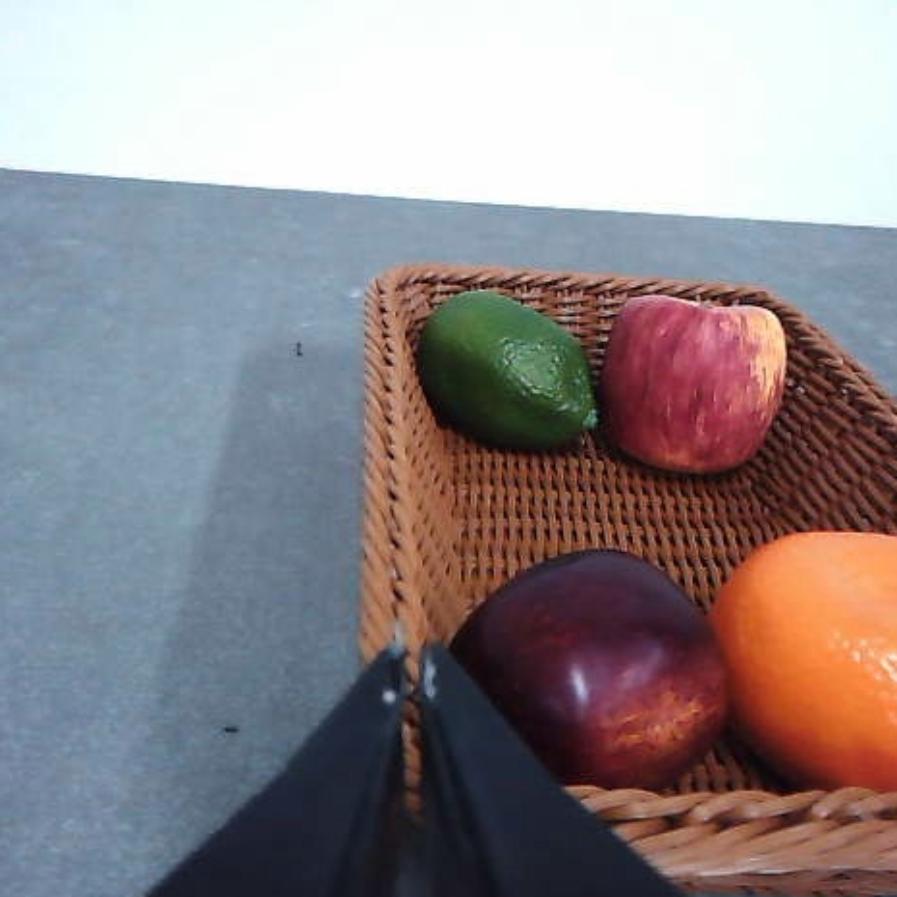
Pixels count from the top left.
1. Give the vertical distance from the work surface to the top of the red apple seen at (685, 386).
8 cm
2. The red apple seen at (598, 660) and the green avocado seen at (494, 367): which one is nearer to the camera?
the red apple
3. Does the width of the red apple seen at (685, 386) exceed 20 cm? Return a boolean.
false
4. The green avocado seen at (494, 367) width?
6 cm
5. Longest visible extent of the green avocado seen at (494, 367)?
8 cm
